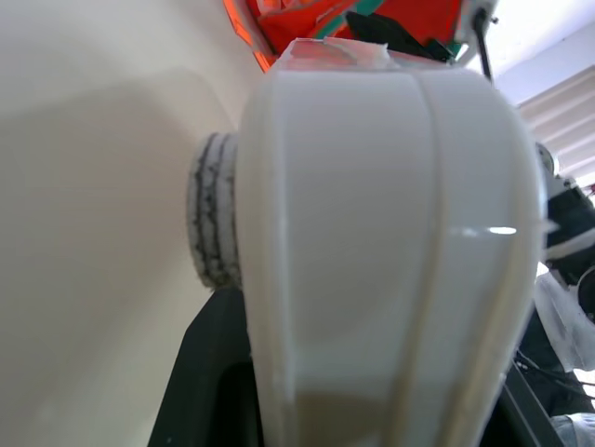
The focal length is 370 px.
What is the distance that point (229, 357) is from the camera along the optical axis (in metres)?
0.063

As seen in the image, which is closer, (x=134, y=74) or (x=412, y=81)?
(x=412, y=81)

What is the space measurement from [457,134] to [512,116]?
1.1cm

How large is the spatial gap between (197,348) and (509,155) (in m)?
0.060

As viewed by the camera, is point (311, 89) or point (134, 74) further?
point (134, 74)

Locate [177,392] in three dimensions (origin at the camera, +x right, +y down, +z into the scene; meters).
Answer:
(-0.020, 0.027, 0.059)

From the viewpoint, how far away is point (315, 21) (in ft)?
1.174

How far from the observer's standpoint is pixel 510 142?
0.054 metres

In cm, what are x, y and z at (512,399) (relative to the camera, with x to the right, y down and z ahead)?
(3.8, 3.1, 6.5)

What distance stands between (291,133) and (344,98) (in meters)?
0.010

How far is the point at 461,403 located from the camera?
62 mm

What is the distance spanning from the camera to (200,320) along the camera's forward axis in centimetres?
7.0

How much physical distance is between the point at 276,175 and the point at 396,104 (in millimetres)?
21

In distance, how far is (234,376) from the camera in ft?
0.202

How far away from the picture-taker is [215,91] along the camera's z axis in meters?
0.214

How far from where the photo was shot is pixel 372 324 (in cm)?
5.6

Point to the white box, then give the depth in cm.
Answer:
[390, 242], 5.2 cm

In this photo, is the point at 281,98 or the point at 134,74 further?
the point at 134,74
